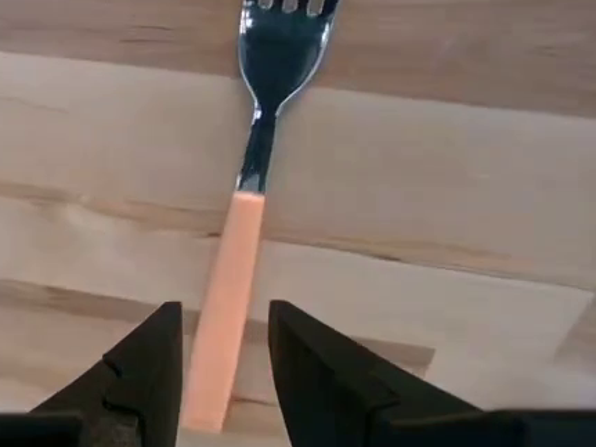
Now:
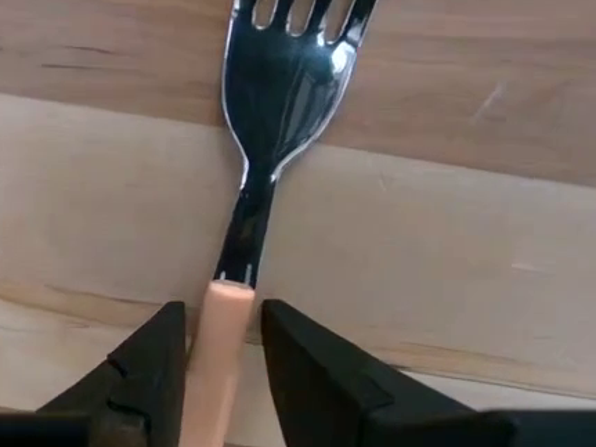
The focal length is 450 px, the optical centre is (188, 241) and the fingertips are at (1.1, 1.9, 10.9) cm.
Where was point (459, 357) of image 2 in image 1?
[441, 251]
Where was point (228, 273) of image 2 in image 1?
[247, 185]
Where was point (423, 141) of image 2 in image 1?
[392, 82]
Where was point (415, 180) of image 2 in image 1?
[388, 111]
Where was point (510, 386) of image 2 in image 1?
[484, 274]
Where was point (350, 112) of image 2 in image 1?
[334, 62]
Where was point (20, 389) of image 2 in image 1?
[113, 279]
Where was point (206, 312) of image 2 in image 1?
[234, 213]
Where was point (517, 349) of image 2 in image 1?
[486, 243]
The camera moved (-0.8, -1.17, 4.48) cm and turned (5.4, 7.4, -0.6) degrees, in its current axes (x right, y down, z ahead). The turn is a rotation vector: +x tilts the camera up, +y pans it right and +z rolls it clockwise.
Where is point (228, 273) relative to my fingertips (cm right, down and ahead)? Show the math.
Same point in image 1: (247, 185)
Lens distortion: small
Without the rotation = (247, 185) rotated by (-5.4, -7.4, 0.6) degrees = (189, 228)
Parallax in y = 228 − 273 = -45 px
Pixels from centre = 228 − 241 = -13 px
Depth = (focal length × move down − pixels from centre × move ahead) / parallax = (450 × (-1.17) − (-13) × 4.48) / (-45) = (-526.5 − (-58.24)) / (-45) = -468.26 / (-45) = 10.4 cm
Right of the camera = (x − centre x) × depth / focal length = (228 − 188) × 10.4 / 450 = 0.9 cm
Down from the camera = (y − centre y) × depth / focal length = (273 − 241) × 10.4 / 450 = 0.7 cm
Offset = (right, down, depth) − fingertips = (0.9, 0.7, 10.4) − (1.1, 1.9, 10.9) = (-0.2, -1.2, -0.5) cm
Is that point where the fingertips would close? maybe
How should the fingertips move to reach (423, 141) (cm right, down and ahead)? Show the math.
Same point in image 1: (392, 82)
Lens distortion: small
Without the rotation = (392, 82) rotated by (-5.4, -7.4, 0.6) degrees = (322, 136)
Parallax in x = 322 − 423 = -101 px
Pixels from centre = 322 − 188 = 134 px
Depth = (focal length × move right − pixels from centre × move ahead) / parallax = (450 × (-0.8) − 134 × 4.48) / (-101) = (-360 − 600.32) / (-101) = -960.32 / (-101) = 9.5 cm
Right of the camera = (x − centre x) × depth / focal length = (423 − 188) × 9.5 / 450 = 5.0 cm
Down from the camera = (y − centre y) × depth / focal length = (141 − 241) × 9.5 / 450 = -2.1 cm
Offset = (right, down, depth) − fingertips = (5.0, -2.1, 9.5) − (1.1, 1.9, 10.9) = (3.9, -4.0, -1.4) cm
Is that point where the fingertips would close? no
